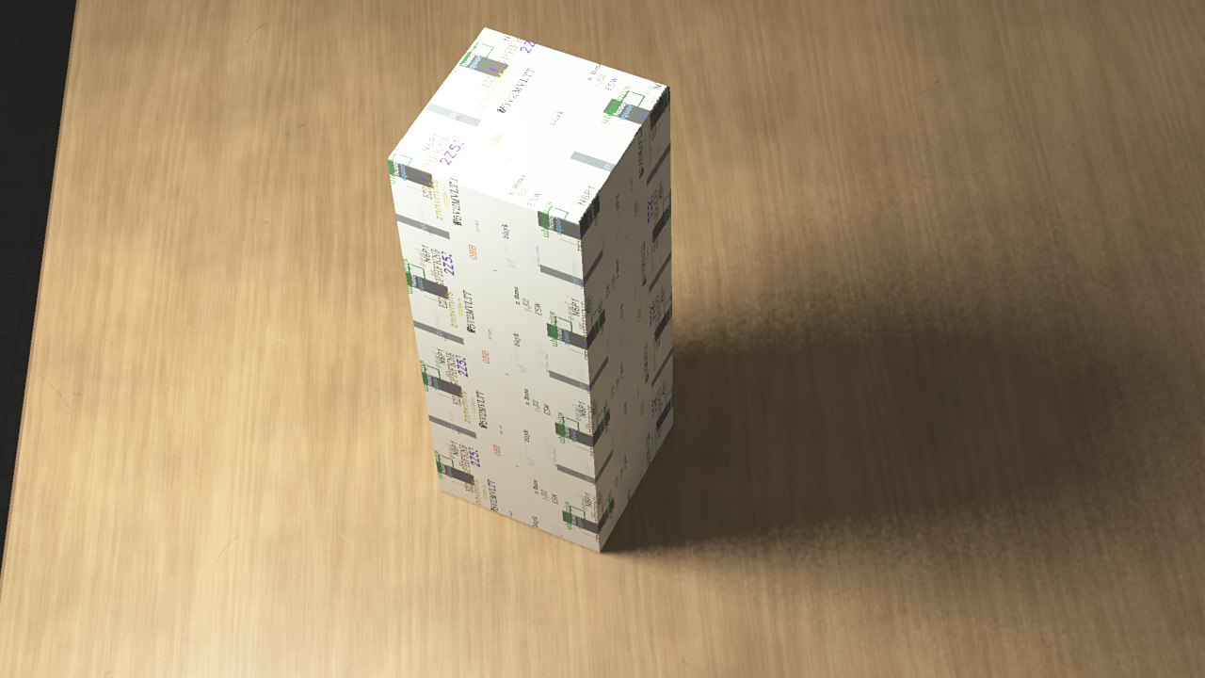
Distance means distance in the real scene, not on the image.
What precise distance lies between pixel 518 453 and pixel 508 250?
11.8 centimetres

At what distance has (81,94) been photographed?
98.9cm

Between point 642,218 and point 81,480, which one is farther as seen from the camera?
point 81,480

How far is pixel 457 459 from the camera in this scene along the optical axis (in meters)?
0.818

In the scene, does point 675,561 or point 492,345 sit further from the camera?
point 675,561

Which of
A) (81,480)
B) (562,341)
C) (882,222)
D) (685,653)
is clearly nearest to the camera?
(562,341)

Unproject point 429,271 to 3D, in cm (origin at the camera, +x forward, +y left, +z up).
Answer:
(73.1, 5.9, 2.3)

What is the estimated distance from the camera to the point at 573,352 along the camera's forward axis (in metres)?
0.728

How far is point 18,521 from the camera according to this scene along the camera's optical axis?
2.758 feet

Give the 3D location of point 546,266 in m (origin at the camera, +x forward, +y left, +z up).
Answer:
(0.698, 0.018, 0.024)

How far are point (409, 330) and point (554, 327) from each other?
0.185 m

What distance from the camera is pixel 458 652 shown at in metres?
0.797

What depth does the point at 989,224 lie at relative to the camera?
921 mm

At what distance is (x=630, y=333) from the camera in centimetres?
76.3

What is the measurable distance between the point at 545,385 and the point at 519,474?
65 millimetres

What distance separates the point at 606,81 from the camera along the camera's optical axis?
712mm

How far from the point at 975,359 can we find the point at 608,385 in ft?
0.627
